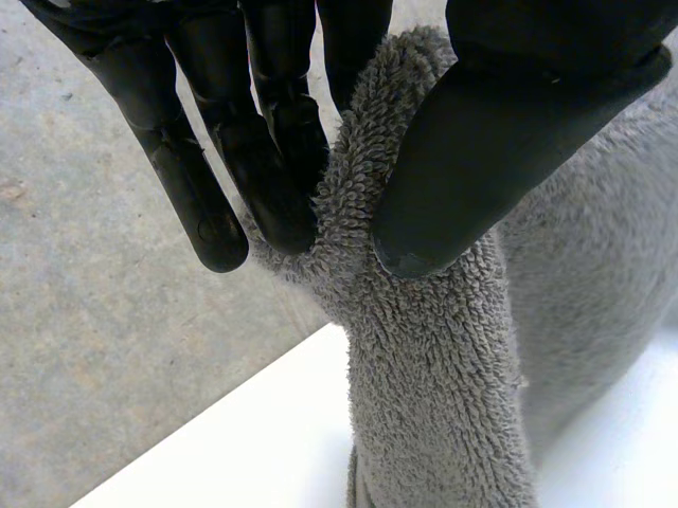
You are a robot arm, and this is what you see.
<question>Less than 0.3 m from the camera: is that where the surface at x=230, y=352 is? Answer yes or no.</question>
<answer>No.</answer>
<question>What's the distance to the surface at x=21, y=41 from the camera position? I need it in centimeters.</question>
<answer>50.0 cm or so.</answer>
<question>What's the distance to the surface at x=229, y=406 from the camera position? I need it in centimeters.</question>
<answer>Maybe 65.6 cm.</answer>
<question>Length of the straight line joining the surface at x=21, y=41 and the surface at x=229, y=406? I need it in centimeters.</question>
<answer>Estimated: 56.3 cm.</answer>
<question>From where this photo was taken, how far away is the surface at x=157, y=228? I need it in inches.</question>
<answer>It's roughly 23.8 in from the lens.</answer>
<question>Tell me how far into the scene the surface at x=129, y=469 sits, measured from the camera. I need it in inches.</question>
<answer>24.1 in, roughly.</answer>
